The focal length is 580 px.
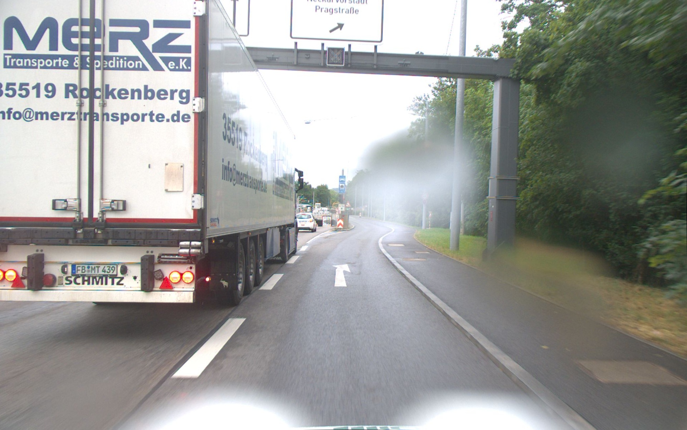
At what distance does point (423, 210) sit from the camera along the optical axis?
64.1 meters

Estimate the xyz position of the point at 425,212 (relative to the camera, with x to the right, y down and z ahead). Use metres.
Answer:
(8.55, 0.07, 64.17)

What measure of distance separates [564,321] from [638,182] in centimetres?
677

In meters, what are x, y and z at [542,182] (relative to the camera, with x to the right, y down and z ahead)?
(6.01, -0.87, 17.94)

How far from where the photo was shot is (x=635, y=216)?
46.1ft

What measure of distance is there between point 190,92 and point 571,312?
617cm

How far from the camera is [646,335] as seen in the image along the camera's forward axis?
6933mm

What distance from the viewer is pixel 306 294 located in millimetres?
10851

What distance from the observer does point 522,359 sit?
5892mm

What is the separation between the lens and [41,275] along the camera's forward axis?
19.2 ft

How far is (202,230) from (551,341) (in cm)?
411

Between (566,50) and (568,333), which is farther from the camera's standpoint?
(568,333)

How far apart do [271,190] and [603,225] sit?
354 inches

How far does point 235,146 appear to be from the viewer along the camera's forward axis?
27.0 feet

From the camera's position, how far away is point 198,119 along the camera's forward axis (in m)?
6.06

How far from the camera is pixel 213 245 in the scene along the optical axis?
8.17 metres

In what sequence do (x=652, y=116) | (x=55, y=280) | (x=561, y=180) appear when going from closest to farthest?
(x=55, y=280) < (x=652, y=116) < (x=561, y=180)

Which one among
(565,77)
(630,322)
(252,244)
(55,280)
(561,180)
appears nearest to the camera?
(55,280)

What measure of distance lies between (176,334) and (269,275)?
21.9 feet

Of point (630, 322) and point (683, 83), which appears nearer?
point (630, 322)

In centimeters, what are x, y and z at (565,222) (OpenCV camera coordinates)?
(709, 33, 1889)

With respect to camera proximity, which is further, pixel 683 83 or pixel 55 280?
pixel 683 83

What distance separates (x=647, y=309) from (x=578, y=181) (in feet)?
17.8
